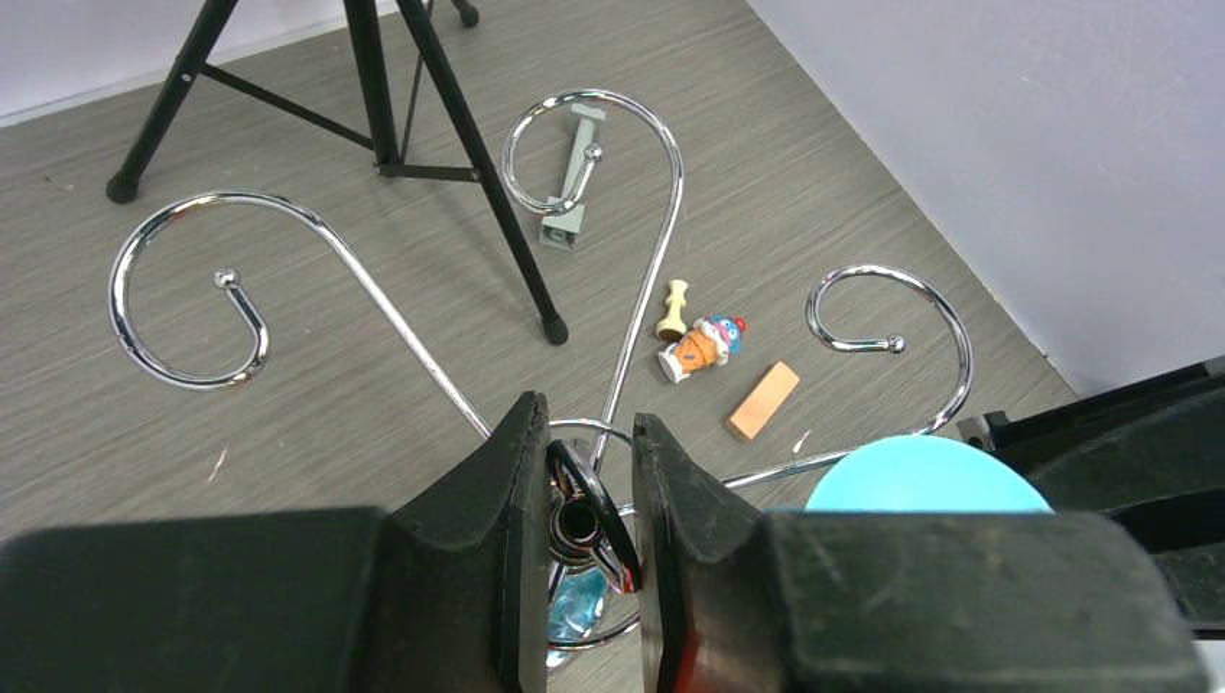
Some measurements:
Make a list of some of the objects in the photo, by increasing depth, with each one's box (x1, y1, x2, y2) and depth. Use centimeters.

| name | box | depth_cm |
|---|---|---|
| black metal tripod | [105, 0, 568, 345] | 37.9 |
| clown toy figurine | [659, 315, 745, 384] | 50.8 |
| orange wooden block | [725, 361, 799, 442] | 53.2 |
| gray plastic part | [537, 104, 607, 250] | 53.2 |

